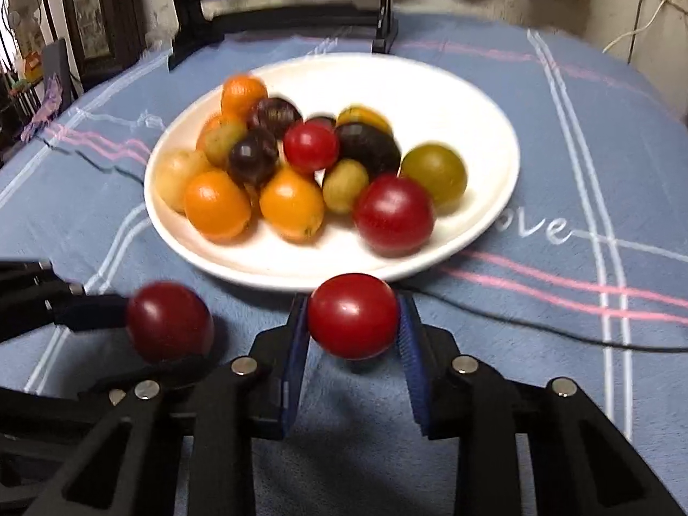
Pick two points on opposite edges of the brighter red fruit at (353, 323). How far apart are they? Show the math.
True size ≈ 3.0 cm
Edge pixels: (352, 273), (355, 360)
Size in the image = √((355 - 352)² + (360 - 273)²) = 87 px
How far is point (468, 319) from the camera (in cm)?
14.9
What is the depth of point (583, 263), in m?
0.160
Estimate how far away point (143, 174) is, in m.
0.234
